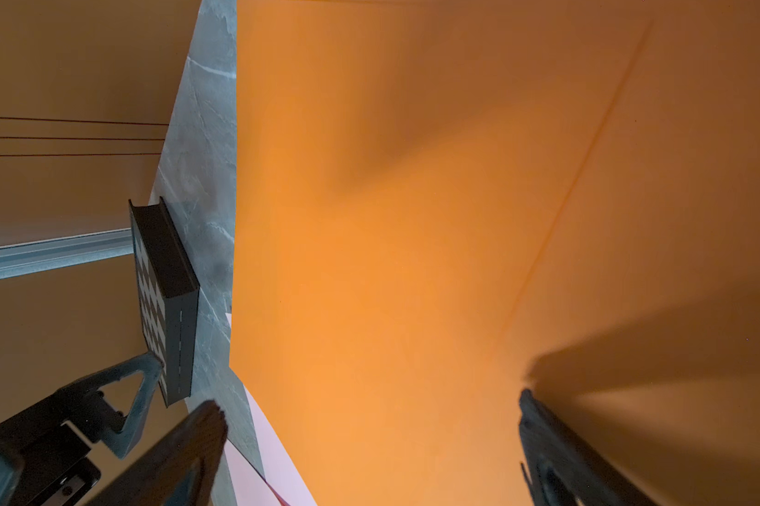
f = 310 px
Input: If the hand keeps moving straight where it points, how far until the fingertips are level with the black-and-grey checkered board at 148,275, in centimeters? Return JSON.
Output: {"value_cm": 28.4}
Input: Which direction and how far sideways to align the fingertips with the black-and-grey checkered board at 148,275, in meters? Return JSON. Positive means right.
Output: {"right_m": -0.298}
